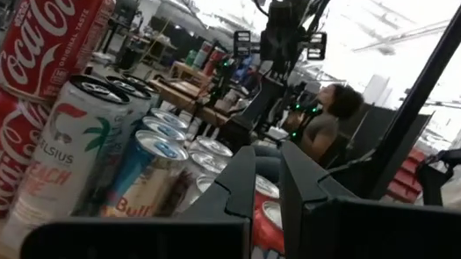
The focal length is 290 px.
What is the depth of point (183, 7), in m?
5.33
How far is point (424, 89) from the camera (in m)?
0.73
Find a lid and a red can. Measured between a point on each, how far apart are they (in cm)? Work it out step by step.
Lid: pixel (158, 144), depth: about 25.8 cm
Red can: pixel (0, 139), depth: about 23.7 cm
Gap across the image: about 12.9 cm
Depth gap = 25.8 - 23.7 = 2.1 cm
Distance = sqrt(gap across the image^2 + depth gap^2) = sqrt(12.9^2 + 2.1^2) = 13.1 cm
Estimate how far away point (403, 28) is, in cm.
401.8
